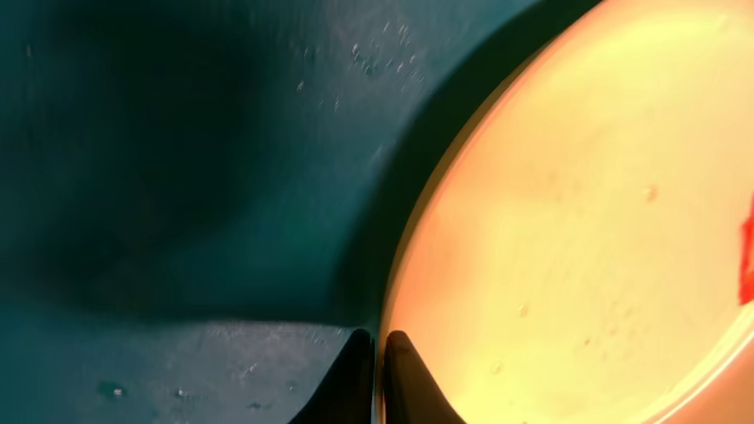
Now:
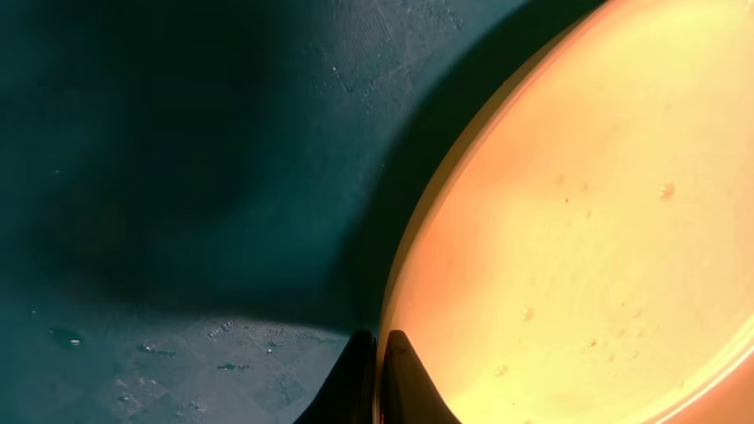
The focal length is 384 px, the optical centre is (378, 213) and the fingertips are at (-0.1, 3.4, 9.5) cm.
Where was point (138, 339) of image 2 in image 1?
[172, 385]
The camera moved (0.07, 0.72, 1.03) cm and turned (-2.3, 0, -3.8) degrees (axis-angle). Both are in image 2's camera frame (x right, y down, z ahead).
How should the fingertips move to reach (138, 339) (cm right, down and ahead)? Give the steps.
Match in image 1: (172, 385)
Lens distortion: small
With the camera's turn undone = (172, 385) rotated by (2.3, 0, 3.8) degrees = (165, 353)
Shift in x = 165 - 138 = 27 px
Pixels from centre = 165 - 378 = -213 px
Depth = (focal length * move right - pixels from centre * move ahead) / shift = (384 * 0.07 - (-213) * 1.03) / 27 = (26.88 - (-219.39)) / 27 = 246.27 / 27 = 9.1 cm
Right of the camera = (x - centre x) * depth / focal length = (138 - 378) * 9.1 / 384 = -5.7 cm
Down from the camera = (y - centre y) * depth / focal length = (339 - 213) * 9.1 / 384 = 3.0 cm
From the fingertips = (right, down, depth) - fingertips = (-5.7, 3.0, 9.1) - (-0.1, 3.4, 9.5) = (-5.6, -0.4, -0.4) cm
Would closing now pinch that exact spot? no
